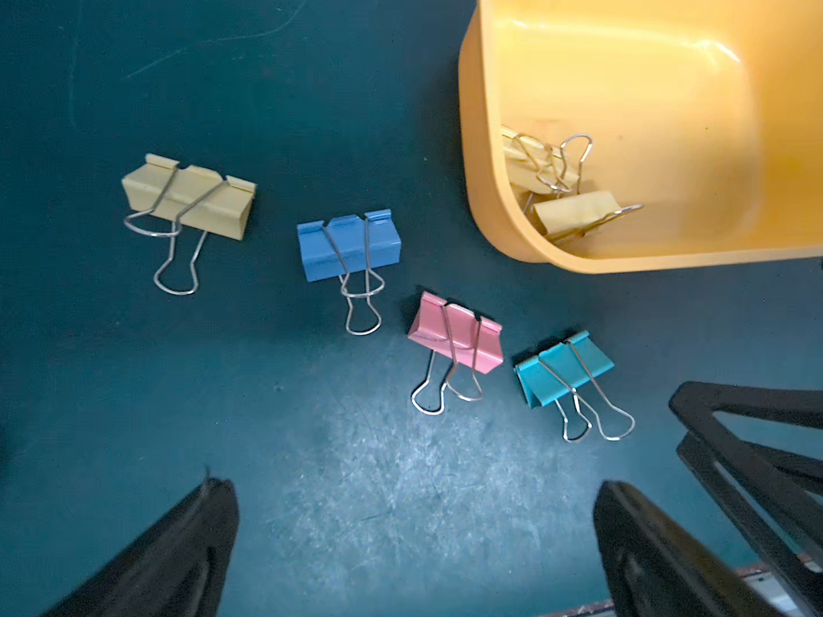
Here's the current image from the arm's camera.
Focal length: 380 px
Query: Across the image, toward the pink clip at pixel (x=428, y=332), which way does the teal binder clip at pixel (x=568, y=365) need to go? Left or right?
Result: left
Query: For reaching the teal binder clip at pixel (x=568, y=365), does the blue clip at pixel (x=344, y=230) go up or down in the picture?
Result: down
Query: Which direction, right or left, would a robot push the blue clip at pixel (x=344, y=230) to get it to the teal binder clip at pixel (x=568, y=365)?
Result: right
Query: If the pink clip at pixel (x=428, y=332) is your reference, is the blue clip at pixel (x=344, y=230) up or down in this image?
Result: up
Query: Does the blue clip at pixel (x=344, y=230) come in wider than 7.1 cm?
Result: no
